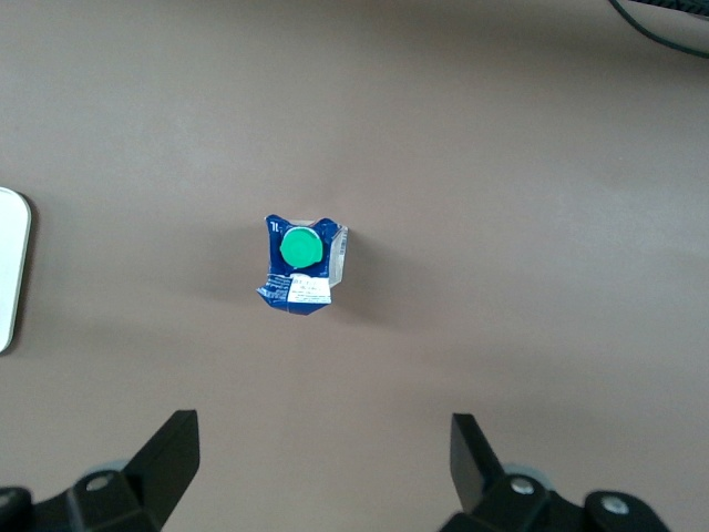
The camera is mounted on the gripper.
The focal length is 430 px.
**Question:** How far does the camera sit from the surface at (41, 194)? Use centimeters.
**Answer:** 54

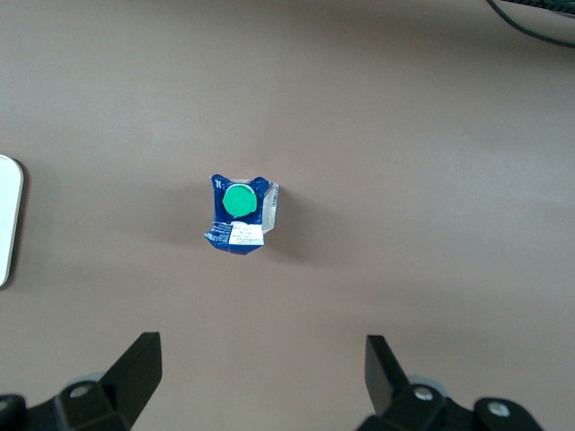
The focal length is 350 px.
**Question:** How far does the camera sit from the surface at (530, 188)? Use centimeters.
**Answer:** 54

